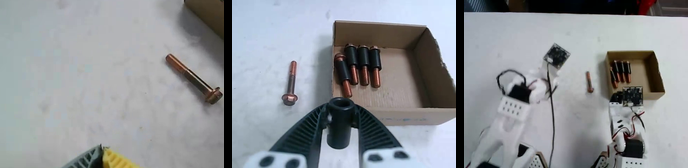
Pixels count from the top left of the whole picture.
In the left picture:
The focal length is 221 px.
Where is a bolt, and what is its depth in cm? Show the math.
Location: (193, 79)
Endpoints: (167, 63), (219, 99)
Size in pixels = √((219 - 167)² + (99 - 63)²) = 63 px
Physical size ≈ 6.8 cm
Distance from the camera = focal length × physical size / size in pixels = 221 × 6.8 / 63 = 23.9 cm
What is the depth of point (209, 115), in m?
0.23
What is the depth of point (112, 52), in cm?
26.6
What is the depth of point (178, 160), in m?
0.22
